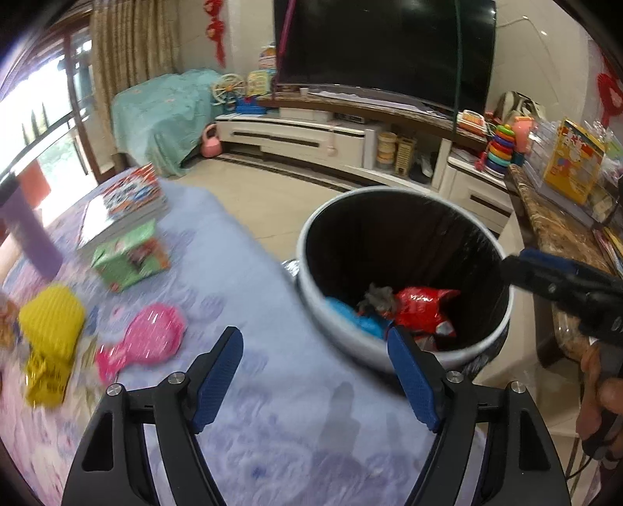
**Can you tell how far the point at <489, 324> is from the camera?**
17.1 cm.

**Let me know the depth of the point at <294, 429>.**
13.0 cm.

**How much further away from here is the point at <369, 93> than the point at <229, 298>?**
70.5 cm.

